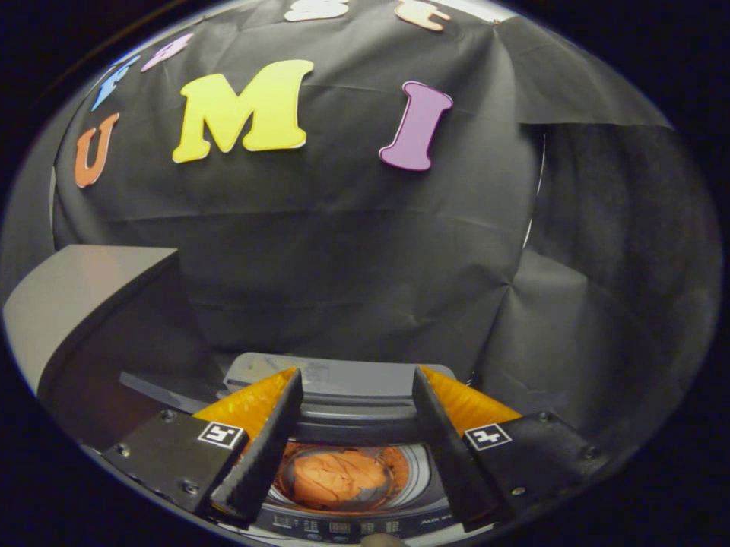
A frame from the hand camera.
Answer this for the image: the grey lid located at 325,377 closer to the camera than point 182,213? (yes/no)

yes

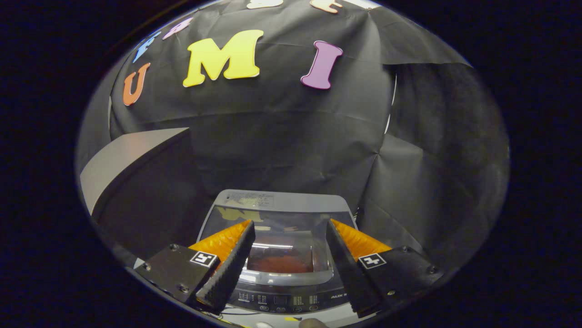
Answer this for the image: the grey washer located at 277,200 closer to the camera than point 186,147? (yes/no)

no

